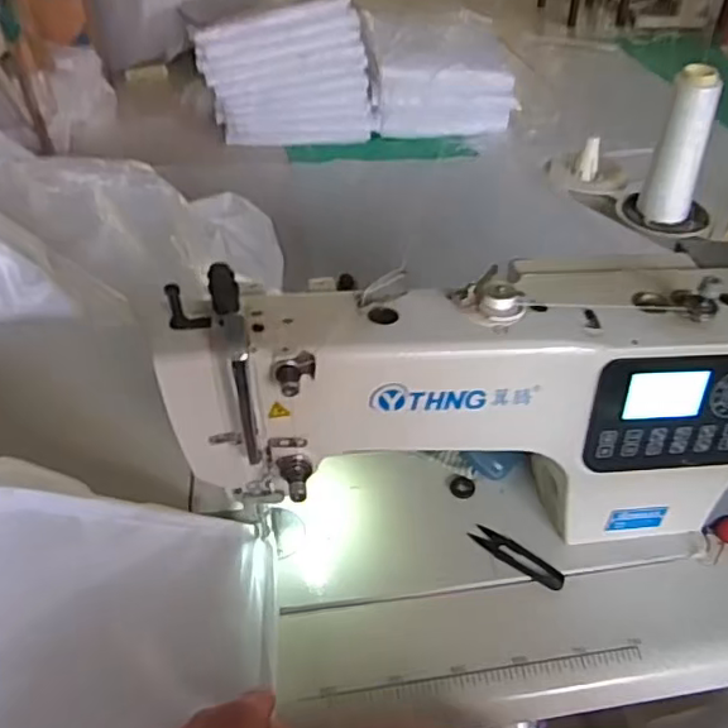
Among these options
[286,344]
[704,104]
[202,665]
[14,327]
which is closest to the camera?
[286,344]

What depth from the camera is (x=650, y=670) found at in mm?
529

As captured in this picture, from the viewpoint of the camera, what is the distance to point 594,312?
0.518 m

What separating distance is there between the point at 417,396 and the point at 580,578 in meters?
0.241

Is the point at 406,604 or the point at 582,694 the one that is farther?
the point at 406,604

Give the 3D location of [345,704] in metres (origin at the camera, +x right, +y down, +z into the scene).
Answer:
(-0.015, 0.267, 0.520)

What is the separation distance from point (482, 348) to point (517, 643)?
25.4 centimetres

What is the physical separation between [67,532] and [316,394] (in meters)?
0.212

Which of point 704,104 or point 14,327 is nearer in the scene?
point 704,104

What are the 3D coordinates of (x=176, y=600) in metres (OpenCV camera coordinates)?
(-0.145, 0.189, 0.554)

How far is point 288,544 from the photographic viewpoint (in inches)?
25.18

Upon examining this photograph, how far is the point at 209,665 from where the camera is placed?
1.760 ft

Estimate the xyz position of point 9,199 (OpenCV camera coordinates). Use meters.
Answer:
(-0.645, -0.285, 1.502)

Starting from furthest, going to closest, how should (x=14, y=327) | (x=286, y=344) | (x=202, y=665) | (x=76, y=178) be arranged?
1. (x=76, y=178)
2. (x=14, y=327)
3. (x=202, y=665)
4. (x=286, y=344)

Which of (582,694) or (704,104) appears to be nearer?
(582,694)

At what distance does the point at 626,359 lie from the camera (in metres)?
0.500

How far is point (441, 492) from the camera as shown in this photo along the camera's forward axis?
2.226 ft

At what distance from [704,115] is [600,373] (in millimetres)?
506

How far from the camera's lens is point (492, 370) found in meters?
0.504

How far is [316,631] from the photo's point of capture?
56.5 cm

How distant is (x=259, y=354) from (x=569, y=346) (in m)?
0.215

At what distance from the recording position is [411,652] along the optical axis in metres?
0.561

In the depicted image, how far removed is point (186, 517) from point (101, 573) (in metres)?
0.087
